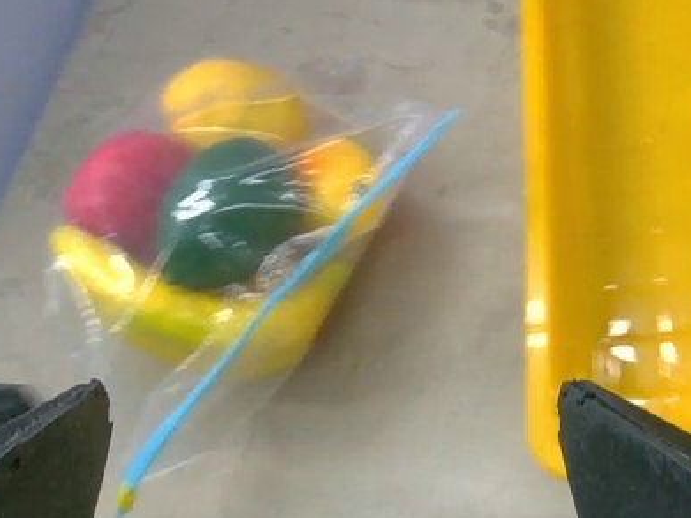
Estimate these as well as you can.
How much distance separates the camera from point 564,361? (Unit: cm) 32.9
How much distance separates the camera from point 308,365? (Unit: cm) 45.5
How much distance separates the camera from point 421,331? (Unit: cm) 42.5
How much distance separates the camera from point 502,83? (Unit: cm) 47.4
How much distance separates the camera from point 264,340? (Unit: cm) 37.0
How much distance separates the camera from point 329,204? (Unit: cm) 39.3
